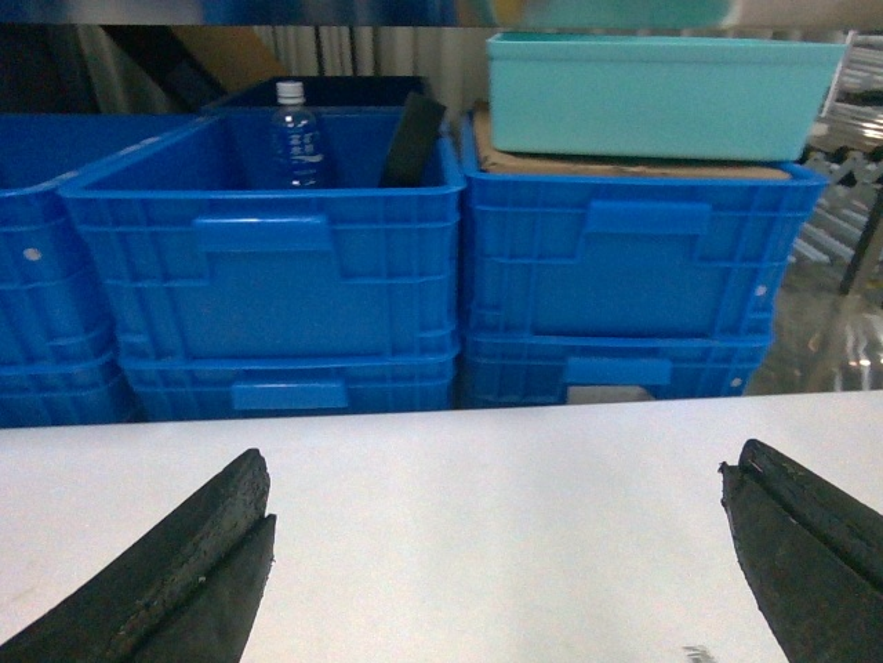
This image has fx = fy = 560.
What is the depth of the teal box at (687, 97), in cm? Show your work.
Real size ≈ 29.9 cm
Opposite edges: (490, 91), (821, 102)
Size in the image = sqrt((821 - 490)^2 + (102 - 91)^2) = 331 px
Depth = focal length * real size / size in the image = 560 * 29.9 / 331 = 50.6 cm
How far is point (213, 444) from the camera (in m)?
0.485
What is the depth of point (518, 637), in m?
0.336
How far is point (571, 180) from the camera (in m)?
0.469
